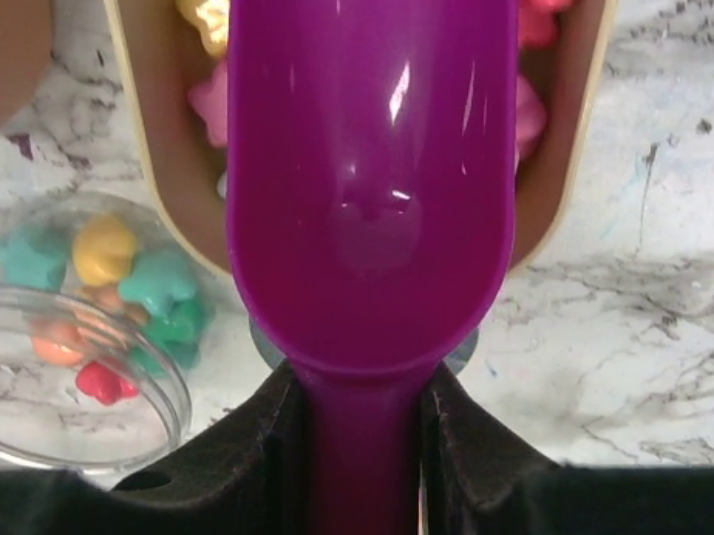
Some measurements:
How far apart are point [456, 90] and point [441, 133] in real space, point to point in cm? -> approximately 1.0cm
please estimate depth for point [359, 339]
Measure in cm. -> approximately 12.0cm
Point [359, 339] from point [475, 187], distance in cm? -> approximately 4.0cm
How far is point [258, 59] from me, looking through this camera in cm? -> approximately 12.3cm
